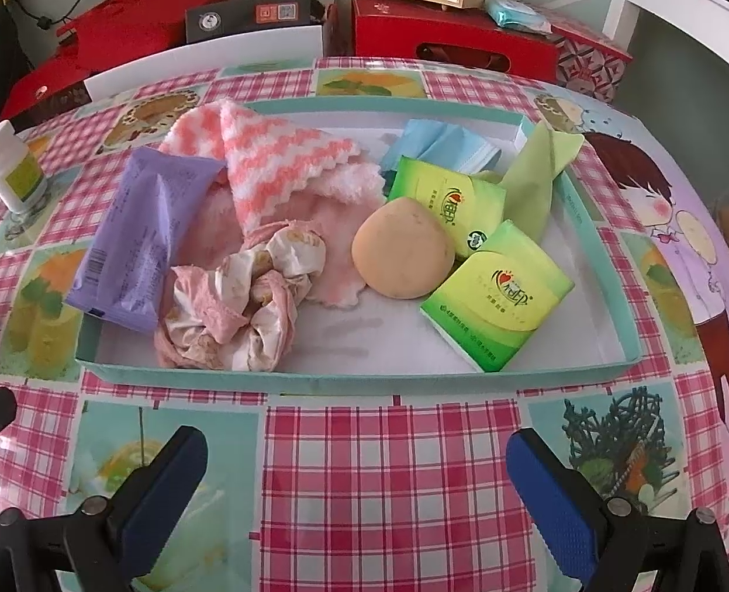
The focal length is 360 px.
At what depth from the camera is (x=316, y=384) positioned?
14.5cm

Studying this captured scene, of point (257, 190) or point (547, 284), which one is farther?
point (257, 190)

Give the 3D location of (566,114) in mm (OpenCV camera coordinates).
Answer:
(239, -220, 338)

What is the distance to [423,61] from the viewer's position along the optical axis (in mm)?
384

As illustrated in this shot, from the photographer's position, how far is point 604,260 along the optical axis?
180mm

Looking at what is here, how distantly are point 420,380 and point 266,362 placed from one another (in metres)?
0.068

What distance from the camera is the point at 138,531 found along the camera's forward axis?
55 mm

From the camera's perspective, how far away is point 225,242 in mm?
186

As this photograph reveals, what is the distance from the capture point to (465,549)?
12.3cm

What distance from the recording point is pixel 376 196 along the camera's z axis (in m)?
0.191

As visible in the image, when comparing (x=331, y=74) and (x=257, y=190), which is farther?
(x=331, y=74)

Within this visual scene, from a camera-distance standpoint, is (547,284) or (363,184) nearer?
(547,284)

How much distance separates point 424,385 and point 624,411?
123 millimetres

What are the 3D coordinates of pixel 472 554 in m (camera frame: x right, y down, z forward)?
(0.048, 0.111, 0.122)

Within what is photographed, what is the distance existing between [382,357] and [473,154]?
6.36 inches

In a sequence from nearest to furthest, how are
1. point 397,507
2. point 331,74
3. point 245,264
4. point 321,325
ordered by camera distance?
point 397,507
point 245,264
point 321,325
point 331,74

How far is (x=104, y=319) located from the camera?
0.150m

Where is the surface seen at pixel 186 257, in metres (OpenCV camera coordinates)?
(-0.094, -0.022, 0.174)

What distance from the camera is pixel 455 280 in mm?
160

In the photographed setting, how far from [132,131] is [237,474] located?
0.371 metres

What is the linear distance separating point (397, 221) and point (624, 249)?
0.190 meters

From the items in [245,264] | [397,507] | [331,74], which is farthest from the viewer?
[331,74]

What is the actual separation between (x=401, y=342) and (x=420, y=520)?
8.6 cm
